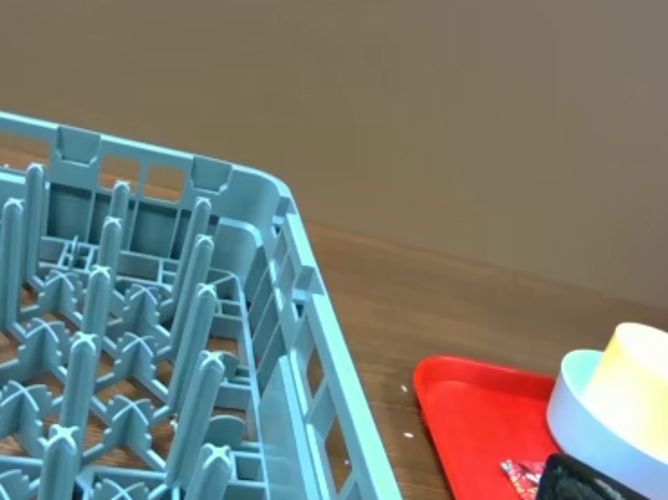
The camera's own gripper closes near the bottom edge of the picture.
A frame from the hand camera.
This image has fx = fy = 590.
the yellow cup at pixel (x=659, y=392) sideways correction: Right: 24.7 centimeters.
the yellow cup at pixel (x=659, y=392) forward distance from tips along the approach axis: 22.0 centimeters.
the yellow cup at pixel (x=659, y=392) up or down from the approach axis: Down.
